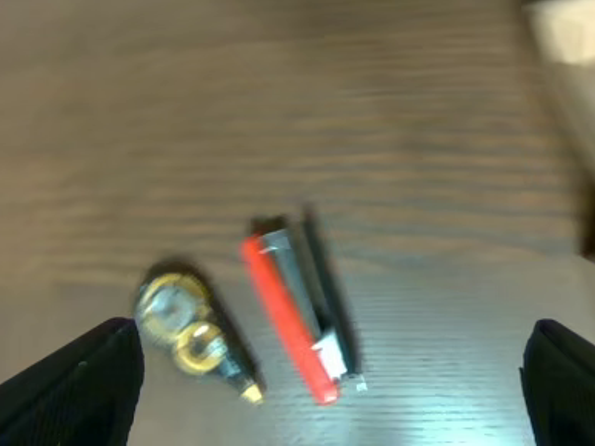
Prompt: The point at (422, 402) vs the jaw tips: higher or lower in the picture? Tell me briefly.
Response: In the picture, the point at (422, 402) appears lower than the jaw tips.

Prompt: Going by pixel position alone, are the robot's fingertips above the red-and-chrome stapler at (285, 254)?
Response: No.

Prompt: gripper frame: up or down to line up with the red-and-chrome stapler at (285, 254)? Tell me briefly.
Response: Go down.

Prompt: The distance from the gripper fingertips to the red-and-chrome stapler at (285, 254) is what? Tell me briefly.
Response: Looks like 194mm.

